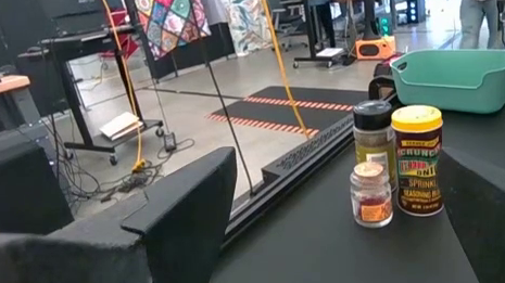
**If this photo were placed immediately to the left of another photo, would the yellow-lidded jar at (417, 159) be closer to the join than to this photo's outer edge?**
yes

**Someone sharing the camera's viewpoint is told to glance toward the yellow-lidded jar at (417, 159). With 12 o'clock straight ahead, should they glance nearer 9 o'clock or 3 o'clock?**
3 o'clock

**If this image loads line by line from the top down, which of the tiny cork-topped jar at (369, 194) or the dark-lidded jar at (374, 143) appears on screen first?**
the dark-lidded jar

